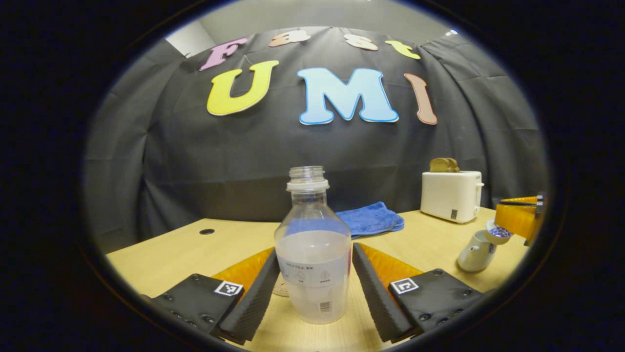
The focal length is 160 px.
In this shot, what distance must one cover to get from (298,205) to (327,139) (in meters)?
0.452

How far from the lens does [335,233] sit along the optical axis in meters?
0.116

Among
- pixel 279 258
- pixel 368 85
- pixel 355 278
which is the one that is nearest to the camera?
pixel 279 258

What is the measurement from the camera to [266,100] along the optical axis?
537mm

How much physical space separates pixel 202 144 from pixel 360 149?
662 millimetres

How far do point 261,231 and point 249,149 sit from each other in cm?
34.5

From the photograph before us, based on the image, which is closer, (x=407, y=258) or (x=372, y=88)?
(x=407, y=258)

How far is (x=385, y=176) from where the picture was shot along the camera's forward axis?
547 mm

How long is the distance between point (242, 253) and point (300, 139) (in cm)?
45.4

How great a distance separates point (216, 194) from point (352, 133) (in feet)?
2.020

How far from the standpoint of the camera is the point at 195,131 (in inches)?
21.41

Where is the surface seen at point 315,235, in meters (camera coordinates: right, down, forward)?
(0.001, 0.049, 0.112)

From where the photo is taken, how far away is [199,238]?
1.288ft

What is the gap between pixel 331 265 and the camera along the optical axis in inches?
4.12

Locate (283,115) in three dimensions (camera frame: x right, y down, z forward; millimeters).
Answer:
(-114, -272, 538)

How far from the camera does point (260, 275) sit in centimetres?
9.2

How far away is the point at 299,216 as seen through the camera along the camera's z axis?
0.407 ft

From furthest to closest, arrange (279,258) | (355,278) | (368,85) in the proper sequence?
(368,85) → (355,278) → (279,258)

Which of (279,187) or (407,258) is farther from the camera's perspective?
(279,187)

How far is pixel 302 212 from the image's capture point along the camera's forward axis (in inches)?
4.93

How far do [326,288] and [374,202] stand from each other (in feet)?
1.662

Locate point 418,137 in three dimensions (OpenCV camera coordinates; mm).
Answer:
(446, -201, 536)
